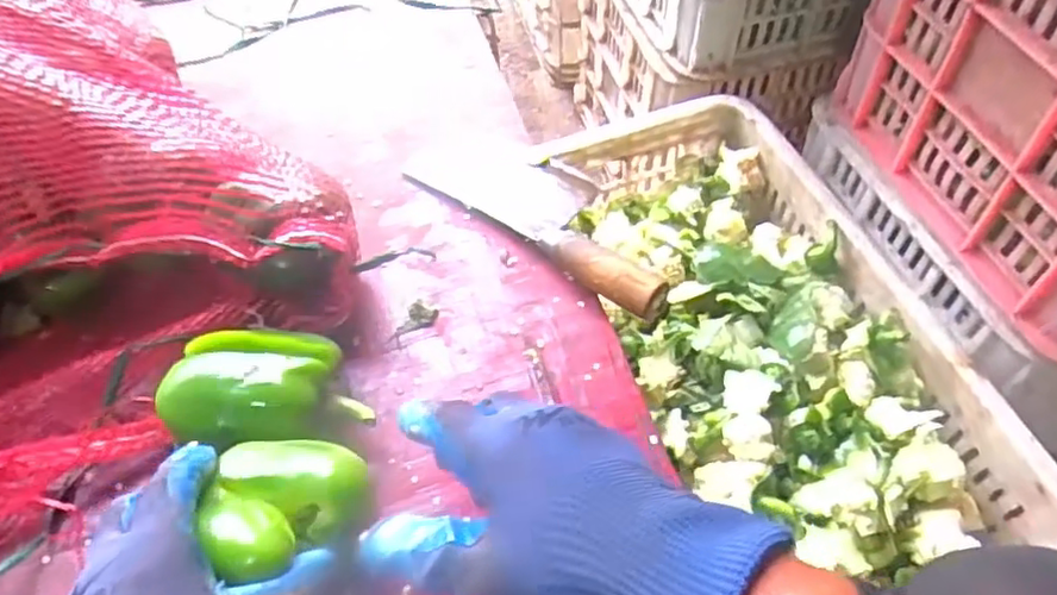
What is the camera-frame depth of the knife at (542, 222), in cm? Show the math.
Opposite edges: (418, 155), (666, 306)
Actual size across the view ≈ 22.1 cm
Size in pixels = √((666 − 418)² + (306 − 155)²) = 290 px
Focal length ≈ 740 px
Depth = focal length × actual size ÷ size in pixels = 740 × 22.1 ÷ 290 = 56.4 cm
